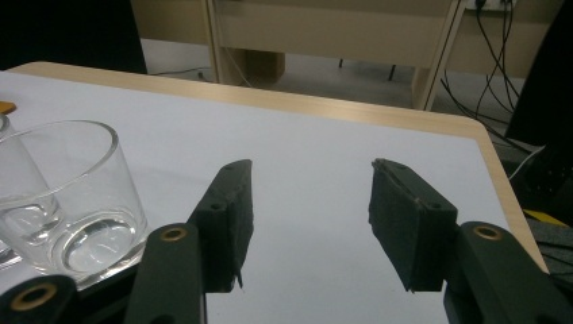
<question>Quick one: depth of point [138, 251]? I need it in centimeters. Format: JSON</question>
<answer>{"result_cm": 19.4}</answer>
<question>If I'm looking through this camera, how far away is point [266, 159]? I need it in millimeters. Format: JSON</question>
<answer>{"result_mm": 287}</answer>
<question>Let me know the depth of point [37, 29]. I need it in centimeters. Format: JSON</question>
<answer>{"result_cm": 115.6}</answer>
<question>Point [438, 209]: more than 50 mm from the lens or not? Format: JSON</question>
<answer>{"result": true}</answer>
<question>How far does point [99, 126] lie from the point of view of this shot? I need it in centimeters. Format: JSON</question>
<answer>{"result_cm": 17.5}</answer>
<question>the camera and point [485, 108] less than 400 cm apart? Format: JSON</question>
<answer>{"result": true}</answer>
